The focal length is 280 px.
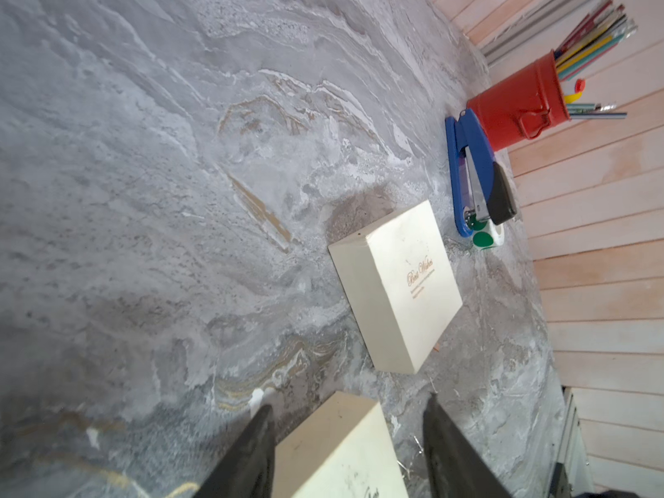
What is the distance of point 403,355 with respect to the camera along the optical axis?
17.7 centimetres

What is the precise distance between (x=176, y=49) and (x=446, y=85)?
36.1 cm

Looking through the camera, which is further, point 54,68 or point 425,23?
point 425,23

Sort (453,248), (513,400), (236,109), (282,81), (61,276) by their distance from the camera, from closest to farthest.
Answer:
(61,276) → (236,109) → (282,81) → (453,248) → (513,400)

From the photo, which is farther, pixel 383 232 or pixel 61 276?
pixel 383 232

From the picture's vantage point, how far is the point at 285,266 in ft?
0.553

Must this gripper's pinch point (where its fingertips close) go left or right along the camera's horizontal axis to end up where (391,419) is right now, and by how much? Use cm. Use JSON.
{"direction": "right", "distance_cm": 3.9}

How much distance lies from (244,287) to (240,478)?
0.094m

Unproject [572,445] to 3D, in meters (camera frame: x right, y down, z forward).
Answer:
(0.473, 0.362, 0.510)

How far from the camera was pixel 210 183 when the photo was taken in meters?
0.149

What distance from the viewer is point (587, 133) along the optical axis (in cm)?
52.0

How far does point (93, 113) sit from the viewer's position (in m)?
0.123

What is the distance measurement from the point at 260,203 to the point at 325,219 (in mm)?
47

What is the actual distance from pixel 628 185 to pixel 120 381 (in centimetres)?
75.6

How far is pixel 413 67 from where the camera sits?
0.329m

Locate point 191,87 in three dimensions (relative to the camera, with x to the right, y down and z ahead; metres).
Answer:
(-0.073, -0.079, 0.152)

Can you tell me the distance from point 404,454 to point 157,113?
25.6cm

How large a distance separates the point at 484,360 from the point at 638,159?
492 millimetres

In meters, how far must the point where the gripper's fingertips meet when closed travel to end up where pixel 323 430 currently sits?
0.061

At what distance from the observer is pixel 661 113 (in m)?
0.450

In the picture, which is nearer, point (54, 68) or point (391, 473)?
point (54, 68)

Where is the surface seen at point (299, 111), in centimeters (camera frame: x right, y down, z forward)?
(-2.2, -9.0, 19.8)

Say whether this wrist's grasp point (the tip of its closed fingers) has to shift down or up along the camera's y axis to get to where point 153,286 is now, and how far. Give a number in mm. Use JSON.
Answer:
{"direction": "up", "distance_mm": 37}

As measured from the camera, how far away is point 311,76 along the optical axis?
0.698ft

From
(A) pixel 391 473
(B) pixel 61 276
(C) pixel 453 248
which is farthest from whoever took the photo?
(C) pixel 453 248

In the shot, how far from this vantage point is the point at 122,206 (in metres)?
0.124

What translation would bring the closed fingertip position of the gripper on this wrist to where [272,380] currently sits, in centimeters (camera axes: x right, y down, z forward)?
(-3.7, 1.4, 5.7)
